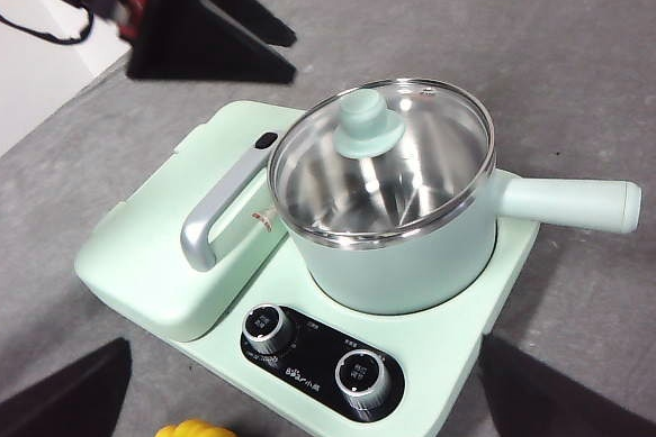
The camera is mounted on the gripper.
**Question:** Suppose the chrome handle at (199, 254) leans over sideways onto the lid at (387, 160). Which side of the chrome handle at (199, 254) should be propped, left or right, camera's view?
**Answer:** Right.

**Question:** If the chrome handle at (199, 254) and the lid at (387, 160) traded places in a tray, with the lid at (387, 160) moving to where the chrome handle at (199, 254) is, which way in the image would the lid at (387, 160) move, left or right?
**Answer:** Left.

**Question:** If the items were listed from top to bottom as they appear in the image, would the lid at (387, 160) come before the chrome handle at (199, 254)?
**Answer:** Yes.

